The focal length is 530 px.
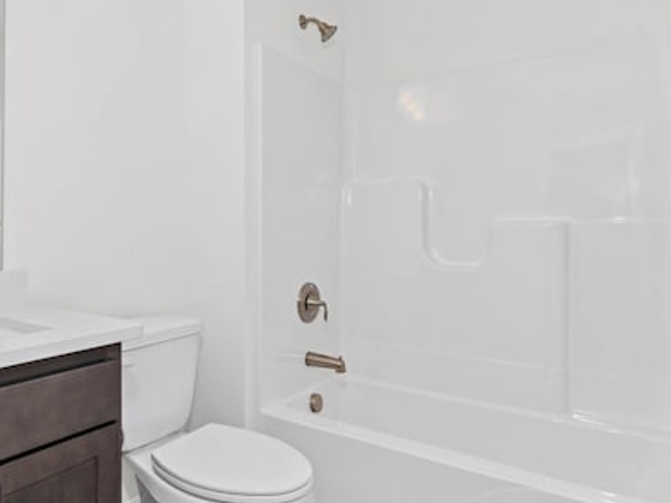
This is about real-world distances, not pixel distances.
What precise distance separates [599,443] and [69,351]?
6.18ft

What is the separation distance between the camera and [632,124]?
211 centimetres

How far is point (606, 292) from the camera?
2.13 metres

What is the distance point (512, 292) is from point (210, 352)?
124 centimetres

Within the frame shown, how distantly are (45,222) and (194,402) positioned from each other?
92cm

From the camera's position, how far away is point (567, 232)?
2.19 meters

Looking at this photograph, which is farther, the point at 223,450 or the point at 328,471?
the point at 328,471

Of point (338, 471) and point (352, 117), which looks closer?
point (338, 471)

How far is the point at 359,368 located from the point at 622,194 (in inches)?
50.8

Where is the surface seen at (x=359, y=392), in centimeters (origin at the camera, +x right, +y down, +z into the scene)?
(9, 63, 244)

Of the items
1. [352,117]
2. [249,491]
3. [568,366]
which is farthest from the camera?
[352,117]

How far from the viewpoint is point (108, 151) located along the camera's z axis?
1746 millimetres

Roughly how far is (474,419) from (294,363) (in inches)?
30.0

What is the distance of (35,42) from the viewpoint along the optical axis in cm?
149

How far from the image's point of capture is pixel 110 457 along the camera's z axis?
117 centimetres

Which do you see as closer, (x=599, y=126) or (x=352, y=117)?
(x=599, y=126)

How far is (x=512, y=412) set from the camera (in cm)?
223

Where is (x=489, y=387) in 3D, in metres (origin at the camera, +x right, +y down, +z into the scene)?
(0.61, 0.55, 2.31)

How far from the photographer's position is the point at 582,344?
7.12 ft

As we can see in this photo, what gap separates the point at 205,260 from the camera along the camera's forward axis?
2027 millimetres

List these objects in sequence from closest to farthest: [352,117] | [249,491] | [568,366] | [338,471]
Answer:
[249,491] → [338,471] → [568,366] → [352,117]

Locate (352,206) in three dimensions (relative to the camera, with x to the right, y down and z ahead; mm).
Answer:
(70, -219, 2607)

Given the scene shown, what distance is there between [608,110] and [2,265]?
2.18 meters
